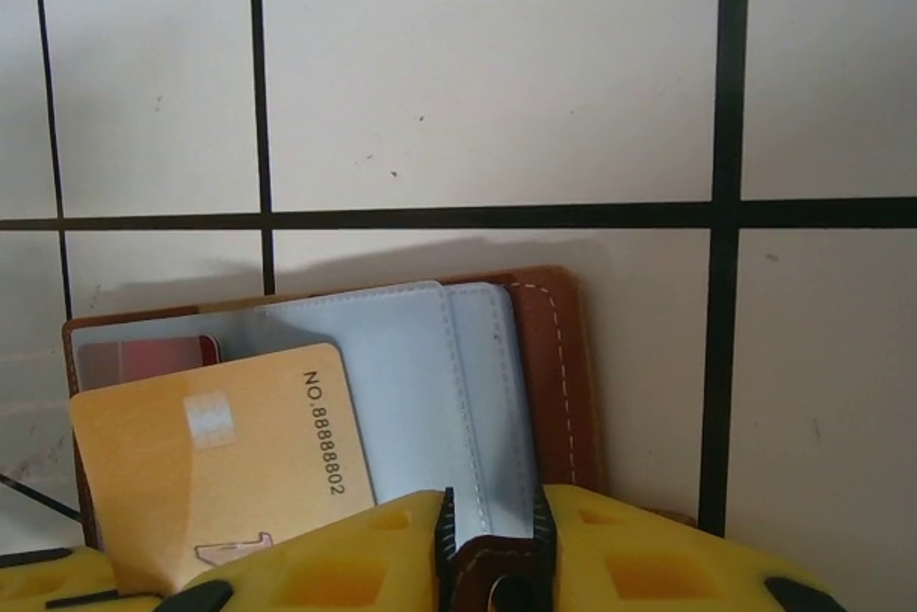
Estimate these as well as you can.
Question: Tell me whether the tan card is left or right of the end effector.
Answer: For the tan card, it's left.

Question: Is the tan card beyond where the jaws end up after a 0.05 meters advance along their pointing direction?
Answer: No.

